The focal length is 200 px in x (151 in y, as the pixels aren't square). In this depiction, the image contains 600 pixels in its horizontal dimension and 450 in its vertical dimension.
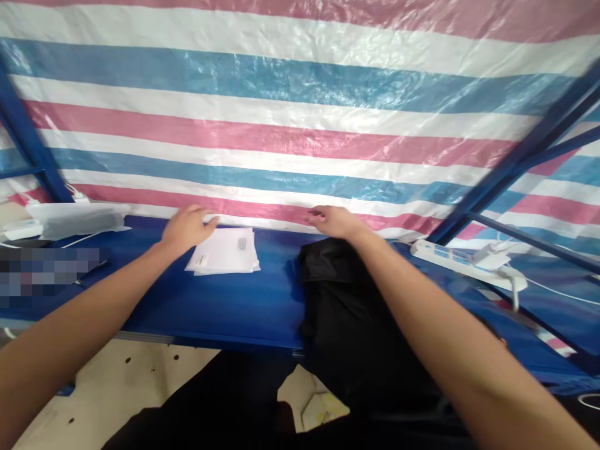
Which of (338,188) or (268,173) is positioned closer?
(268,173)

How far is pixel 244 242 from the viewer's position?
1.626 feet

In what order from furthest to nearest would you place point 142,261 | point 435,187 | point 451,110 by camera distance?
point 435,187
point 451,110
point 142,261

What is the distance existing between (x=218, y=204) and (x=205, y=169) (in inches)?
5.78

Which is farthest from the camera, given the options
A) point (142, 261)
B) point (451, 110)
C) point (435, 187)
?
point (435, 187)

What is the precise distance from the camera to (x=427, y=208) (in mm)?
665

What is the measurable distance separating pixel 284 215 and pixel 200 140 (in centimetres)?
35.1

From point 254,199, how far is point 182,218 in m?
0.248

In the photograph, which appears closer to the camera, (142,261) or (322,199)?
(142,261)

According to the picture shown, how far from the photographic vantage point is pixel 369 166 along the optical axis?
54.5cm

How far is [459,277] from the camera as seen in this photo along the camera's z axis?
0.632 metres

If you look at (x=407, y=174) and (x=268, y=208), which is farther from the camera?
(x=268, y=208)

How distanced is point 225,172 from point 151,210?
307mm

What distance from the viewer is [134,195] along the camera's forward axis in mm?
536

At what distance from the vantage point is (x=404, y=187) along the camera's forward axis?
565 millimetres

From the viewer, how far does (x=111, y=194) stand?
0.528 meters

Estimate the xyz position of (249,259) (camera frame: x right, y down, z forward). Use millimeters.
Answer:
(-117, 106, 435)

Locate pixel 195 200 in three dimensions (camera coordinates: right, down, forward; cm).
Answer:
(-32.9, -10.5, 56.6)

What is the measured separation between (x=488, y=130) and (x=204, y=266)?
0.705 m

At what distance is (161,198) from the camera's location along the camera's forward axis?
549 millimetres

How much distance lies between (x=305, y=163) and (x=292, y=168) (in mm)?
37

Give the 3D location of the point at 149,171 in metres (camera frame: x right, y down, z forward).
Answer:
(-0.426, -0.203, 0.485)

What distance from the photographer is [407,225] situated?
70.5 cm
